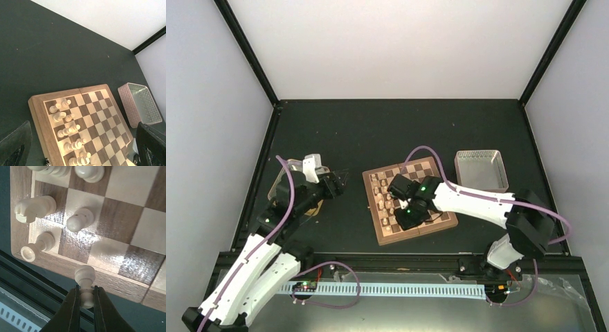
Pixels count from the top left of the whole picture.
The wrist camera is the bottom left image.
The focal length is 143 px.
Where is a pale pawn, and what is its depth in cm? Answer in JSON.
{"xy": [84, 282], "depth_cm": 9.1}
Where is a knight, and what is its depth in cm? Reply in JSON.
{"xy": [34, 208], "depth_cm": 9.5}
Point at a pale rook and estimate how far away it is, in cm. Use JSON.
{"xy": [36, 248], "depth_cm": 11.1}
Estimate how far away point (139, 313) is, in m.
0.17
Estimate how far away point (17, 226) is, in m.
0.14
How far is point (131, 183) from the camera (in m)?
0.10
